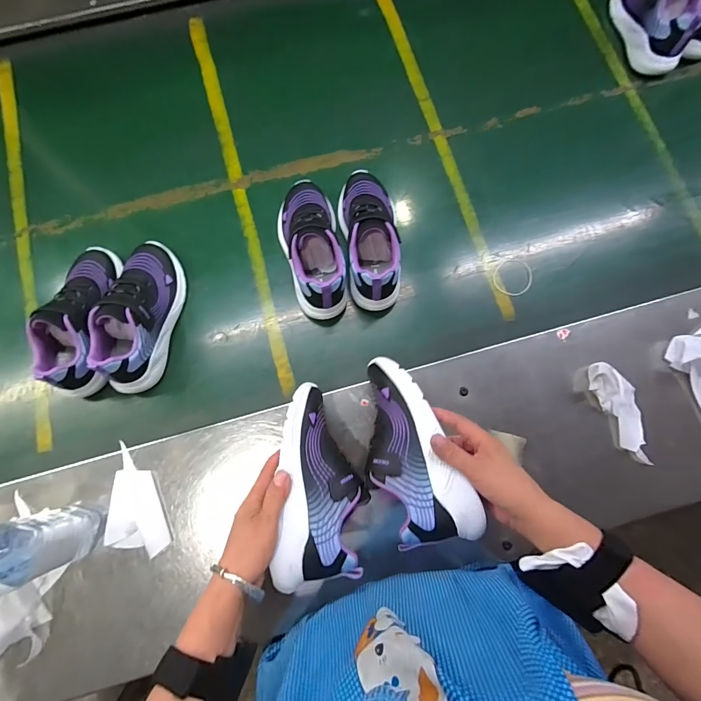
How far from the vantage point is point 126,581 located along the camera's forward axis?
0.45 metres

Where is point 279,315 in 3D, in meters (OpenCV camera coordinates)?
(-0.109, -0.053, 0.562)

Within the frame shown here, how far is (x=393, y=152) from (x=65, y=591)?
78.0 cm

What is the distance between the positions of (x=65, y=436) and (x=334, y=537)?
0.42 m

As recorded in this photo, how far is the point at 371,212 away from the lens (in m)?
0.51

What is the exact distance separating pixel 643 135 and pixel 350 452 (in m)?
0.70

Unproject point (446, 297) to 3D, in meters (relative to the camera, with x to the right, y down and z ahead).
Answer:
(0.149, -0.083, 0.589)

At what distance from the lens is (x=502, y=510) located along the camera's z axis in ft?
1.19

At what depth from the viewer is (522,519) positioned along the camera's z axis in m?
0.35

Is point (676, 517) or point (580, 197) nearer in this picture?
point (580, 197)

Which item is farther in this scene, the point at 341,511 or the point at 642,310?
the point at 642,310

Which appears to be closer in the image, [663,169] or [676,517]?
[663,169]

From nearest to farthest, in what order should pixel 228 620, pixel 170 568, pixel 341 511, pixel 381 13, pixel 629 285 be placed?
pixel 228 620 → pixel 341 511 → pixel 170 568 → pixel 629 285 → pixel 381 13

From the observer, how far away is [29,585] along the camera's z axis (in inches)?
17.05

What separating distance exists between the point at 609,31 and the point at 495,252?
1.603ft

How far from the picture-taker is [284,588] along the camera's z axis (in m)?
0.35

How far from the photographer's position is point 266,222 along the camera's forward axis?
58.9cm

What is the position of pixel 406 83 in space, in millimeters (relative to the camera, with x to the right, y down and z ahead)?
(95, -461, 647)

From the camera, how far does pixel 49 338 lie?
19.24 inches

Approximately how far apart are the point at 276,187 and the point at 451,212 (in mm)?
289

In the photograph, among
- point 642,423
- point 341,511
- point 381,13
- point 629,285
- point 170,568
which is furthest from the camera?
point 381,13

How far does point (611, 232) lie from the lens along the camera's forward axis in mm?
610

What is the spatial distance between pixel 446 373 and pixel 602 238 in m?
0.35
